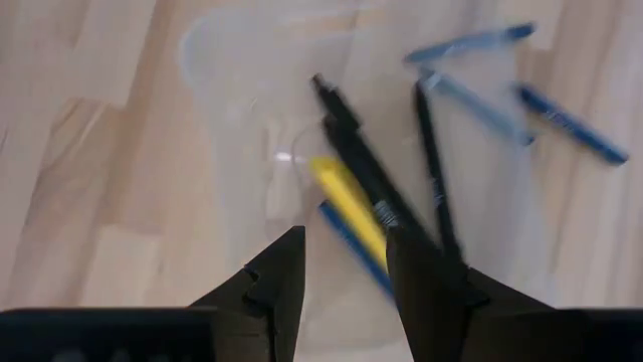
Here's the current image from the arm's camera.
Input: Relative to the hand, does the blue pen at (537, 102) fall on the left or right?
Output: right
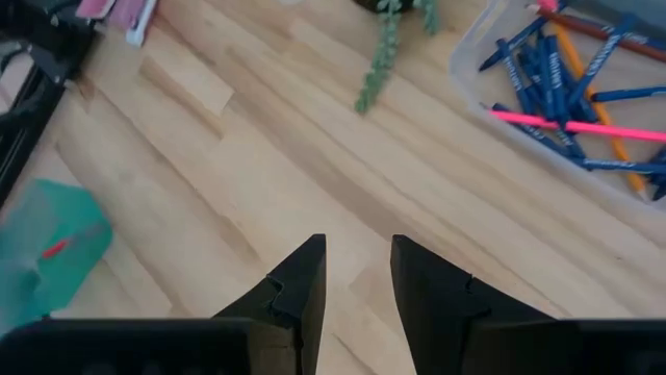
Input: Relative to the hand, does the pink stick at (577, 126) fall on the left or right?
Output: right
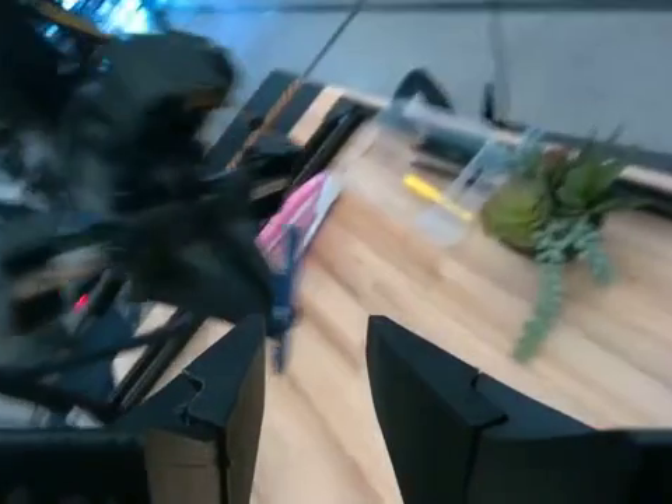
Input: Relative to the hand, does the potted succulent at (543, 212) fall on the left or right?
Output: right
